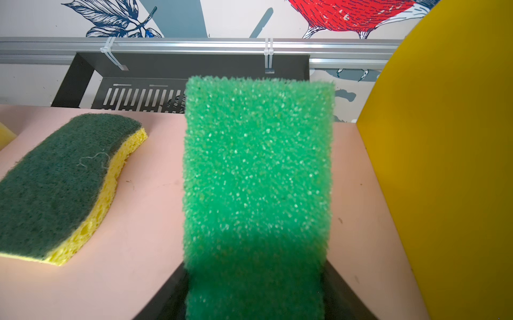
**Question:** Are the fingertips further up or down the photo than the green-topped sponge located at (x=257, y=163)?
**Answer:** down

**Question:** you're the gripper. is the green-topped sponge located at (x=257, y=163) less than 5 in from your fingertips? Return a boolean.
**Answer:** true

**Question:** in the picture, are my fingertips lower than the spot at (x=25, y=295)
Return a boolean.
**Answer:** false

